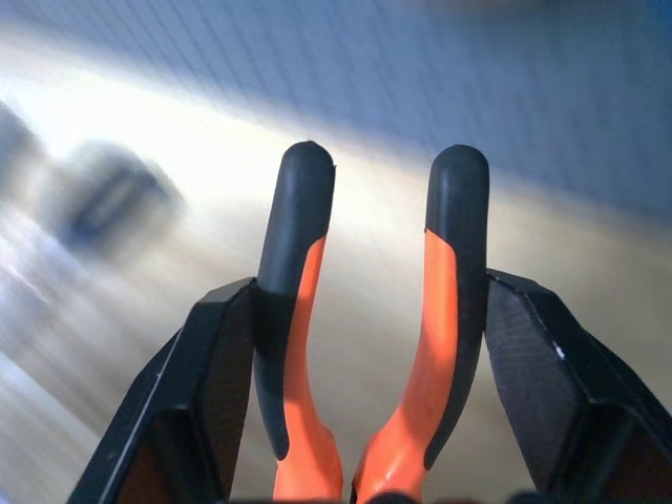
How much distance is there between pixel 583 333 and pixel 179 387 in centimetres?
6.8

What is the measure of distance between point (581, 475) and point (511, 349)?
0.91 inches

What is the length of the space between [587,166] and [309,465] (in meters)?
0.183

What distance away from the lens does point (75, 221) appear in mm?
315

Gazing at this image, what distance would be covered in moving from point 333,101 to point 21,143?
31.9 cm

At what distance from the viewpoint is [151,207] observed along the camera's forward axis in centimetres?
30.5

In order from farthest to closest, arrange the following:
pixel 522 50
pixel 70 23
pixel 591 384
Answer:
pixel 70 23 → pixel 522 50 → pixel 591 384

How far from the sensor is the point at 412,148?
24.8cm

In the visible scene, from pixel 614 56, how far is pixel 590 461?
0.139 meters

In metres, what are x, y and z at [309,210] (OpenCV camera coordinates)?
(-0.005, -0.009, 0.092)

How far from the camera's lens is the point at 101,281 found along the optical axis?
287 millimetres

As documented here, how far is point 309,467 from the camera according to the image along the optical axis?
0.092 meters

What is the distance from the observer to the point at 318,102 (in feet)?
0.842

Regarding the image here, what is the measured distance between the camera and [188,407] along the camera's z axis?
0.200ft

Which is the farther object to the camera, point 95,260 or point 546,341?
point 95,260

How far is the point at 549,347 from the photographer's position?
0.069 metres

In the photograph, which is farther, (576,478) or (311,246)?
(311,246)

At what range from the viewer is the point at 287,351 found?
9.2 centimetres

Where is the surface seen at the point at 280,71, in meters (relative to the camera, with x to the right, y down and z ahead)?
(-0.030, -0.110, 0.251)

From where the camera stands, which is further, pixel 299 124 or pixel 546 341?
pixel 299 124

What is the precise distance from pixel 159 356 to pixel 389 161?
0.736 ft

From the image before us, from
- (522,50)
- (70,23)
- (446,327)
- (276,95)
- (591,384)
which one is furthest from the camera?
(70,23)

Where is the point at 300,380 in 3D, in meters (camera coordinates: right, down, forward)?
(-0.006, 0.029, 0.093)
